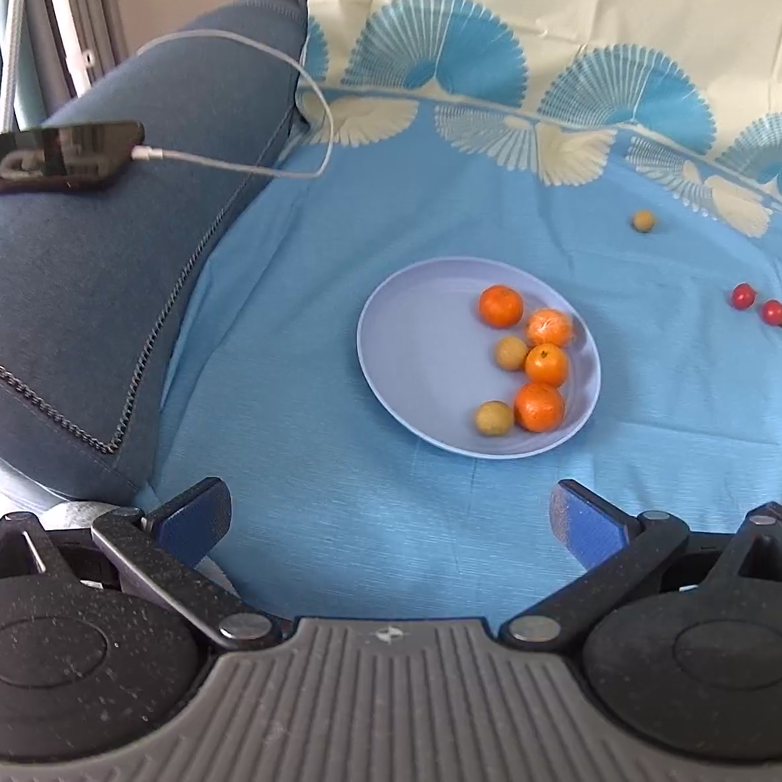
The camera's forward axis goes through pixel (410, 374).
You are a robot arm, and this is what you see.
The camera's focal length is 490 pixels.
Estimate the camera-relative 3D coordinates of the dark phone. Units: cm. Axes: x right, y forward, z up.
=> (-23.8, 27.3, 15.0)
